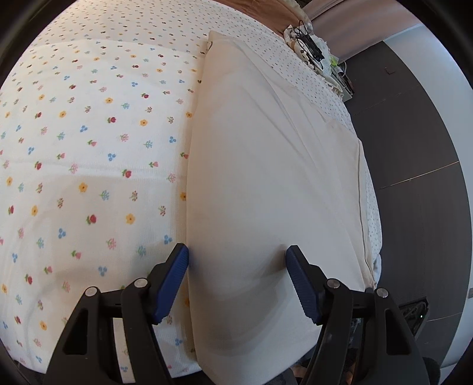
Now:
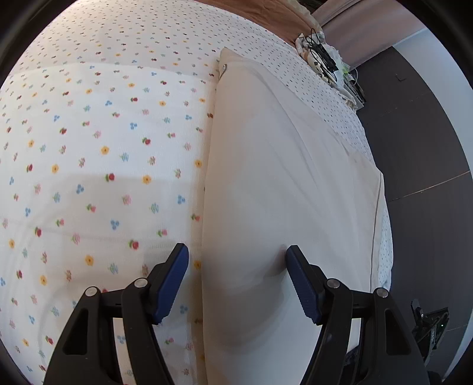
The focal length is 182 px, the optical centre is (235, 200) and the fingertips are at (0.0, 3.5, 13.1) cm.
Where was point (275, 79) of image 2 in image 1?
[259, 58]
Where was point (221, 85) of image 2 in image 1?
[207, 57]
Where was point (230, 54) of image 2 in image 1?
[216, 34]
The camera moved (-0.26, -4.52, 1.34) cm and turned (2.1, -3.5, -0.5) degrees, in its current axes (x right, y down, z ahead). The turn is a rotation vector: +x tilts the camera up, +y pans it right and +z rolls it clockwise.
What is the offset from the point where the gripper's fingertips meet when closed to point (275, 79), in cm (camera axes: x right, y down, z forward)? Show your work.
Same point in image 1: (259, 58)
Lens distortion: too large to triangulate
Depth by eye ≈ 24.5 cm
Right of the camera ≈ 6.5 cm
Down from the camera ≈ -19.8 cm
Offset = (right, down, depth) − fingertips = (6.5, -19.8, 24.5) − (0.0, 3.5, 13.1) = (6.5, -23.3, 11.4) cm
Would closing now pinch that exact spot? no
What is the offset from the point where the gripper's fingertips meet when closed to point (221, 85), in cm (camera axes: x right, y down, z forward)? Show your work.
Same point in image 1: (207, 57)
Lens distortion: too large to triangulate
Depth by eye ≈ 17.5 cm
Right of the camera ≈ -1.6 cm
Down from the camera ≈ -12.9 cm
Offset = (right, down, depth) − fingertips = (-1.6, -12.9, 17.5) − (0.0, 3.5, 13.1) = (-1.6, -16.4, 4.4) cm
Would closing now pinch that exact spot? no
